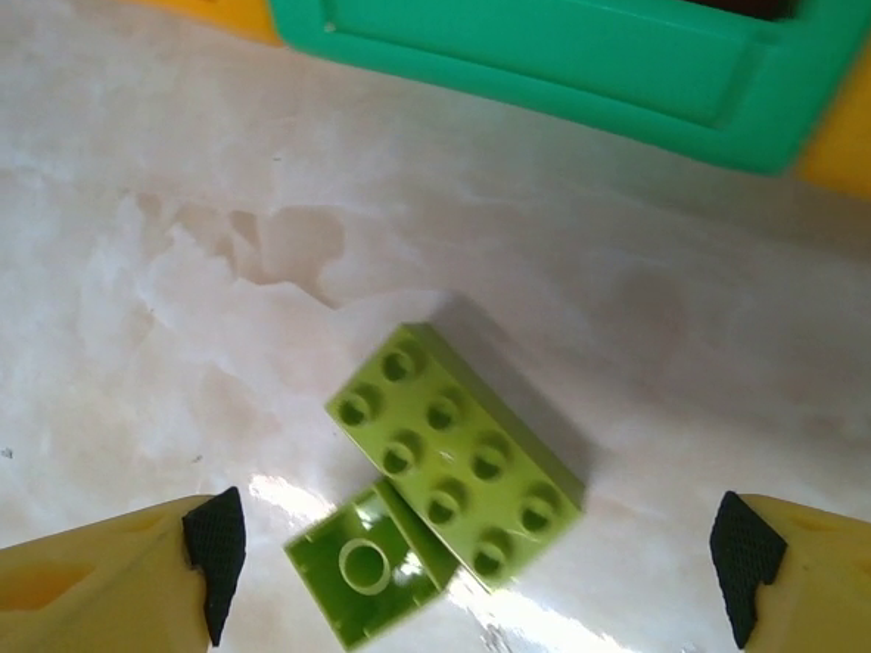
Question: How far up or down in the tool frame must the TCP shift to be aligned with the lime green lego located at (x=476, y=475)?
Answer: Down by 2.3 centimetres.

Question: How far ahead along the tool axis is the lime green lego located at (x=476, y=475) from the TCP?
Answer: ~3.7 centimetres.

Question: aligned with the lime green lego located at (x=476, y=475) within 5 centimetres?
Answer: Yes.

